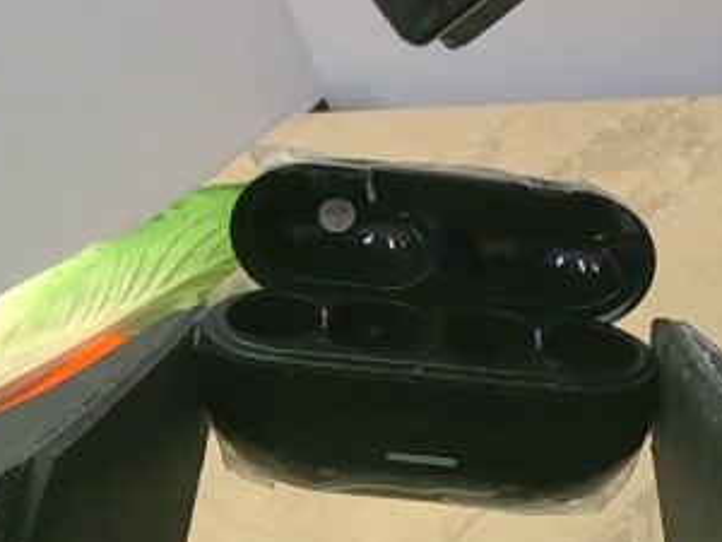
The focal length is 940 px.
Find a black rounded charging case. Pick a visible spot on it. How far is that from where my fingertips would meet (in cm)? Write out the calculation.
Where the fingertips would meet: pixel (430, 353), depth ≈ 14.8 cm
Black rounded charging case: pixel (427, 348), depth ≈ 13.1 cm
Forward = object depth - fingertip depth = 13.1 - 14.8 = -1.7 cm
Right of the fingertips ≈ 0.1 cm
Down from the fingertips ≈ -0.3 cm
Distance = sqrt(forward^2 + right^2 + down^2) = sqrt((-1.7)^2 + 0.1^2 + (-0.3)^2) = 1.7 cm
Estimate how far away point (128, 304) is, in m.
0.605
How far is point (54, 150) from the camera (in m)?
0.750
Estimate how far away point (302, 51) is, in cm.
98.4
